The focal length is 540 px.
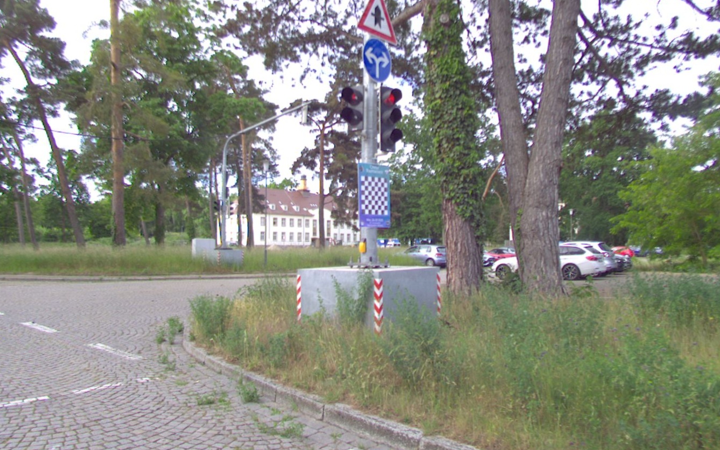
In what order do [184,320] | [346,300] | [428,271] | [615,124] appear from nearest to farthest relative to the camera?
[346,300], [428,271], [184,320], [615,124]

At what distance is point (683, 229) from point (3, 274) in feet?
105

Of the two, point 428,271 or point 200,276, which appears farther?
point 200,276

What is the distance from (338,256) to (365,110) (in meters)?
22.2

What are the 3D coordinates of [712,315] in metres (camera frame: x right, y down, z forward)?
(4.46, 1.11, 6.94)

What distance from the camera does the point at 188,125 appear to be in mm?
35539

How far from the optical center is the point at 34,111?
30.2m

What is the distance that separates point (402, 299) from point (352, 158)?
3500 cm

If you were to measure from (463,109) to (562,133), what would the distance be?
1920 mm

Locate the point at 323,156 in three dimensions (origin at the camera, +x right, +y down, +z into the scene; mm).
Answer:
(-2810, -5024, 40842)

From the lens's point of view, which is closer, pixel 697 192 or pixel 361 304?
pixel 361 304

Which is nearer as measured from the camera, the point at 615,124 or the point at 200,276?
the point at 615,124

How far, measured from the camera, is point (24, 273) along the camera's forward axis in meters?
23.6

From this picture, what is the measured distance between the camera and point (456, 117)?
383 inches

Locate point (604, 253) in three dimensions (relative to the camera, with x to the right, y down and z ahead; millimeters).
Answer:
(10473, 1205, 23367)

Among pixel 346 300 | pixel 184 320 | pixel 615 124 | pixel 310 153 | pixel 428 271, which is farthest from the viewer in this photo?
pixel 310 153

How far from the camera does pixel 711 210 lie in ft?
84.8

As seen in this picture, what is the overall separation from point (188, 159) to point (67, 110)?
8392 millimetres

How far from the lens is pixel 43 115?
30327 mm

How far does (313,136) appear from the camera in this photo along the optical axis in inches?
1643

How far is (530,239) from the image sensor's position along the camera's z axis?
9759 mm

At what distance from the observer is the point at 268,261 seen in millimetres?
27102

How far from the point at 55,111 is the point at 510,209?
2837 cm
